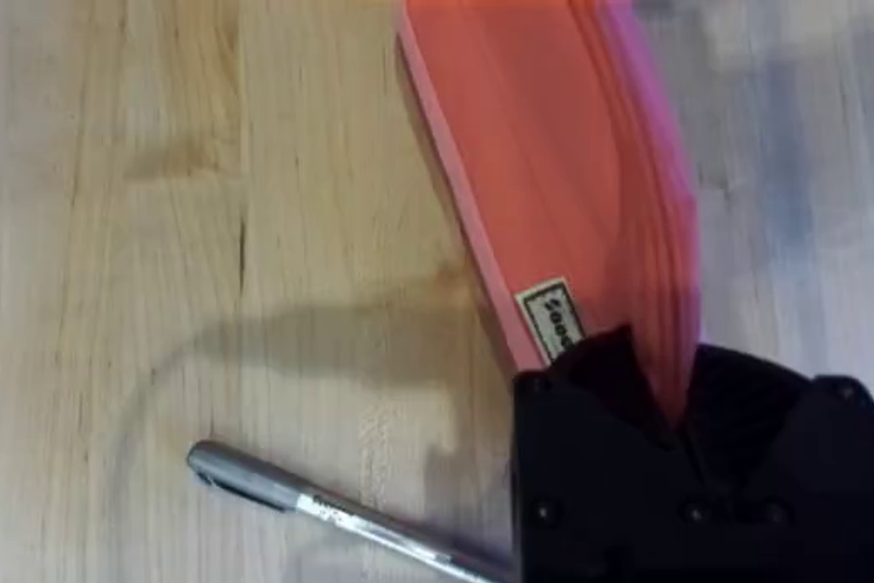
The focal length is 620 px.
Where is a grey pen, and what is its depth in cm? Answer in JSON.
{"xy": [230, 470], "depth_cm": 23.3}
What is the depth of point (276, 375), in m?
0.248
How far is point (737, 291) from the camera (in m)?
0.273
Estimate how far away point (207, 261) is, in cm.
25.2
